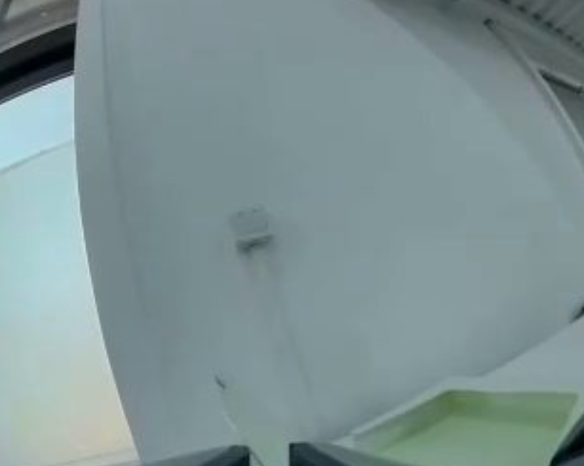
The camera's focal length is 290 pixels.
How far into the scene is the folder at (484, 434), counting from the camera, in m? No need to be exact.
0.32 m
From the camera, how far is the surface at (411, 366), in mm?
607 mm
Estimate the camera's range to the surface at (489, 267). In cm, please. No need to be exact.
78 cm
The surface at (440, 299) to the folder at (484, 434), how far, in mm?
405 mm
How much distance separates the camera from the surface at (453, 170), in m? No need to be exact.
0.88 m
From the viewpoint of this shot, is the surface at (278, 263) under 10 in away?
No
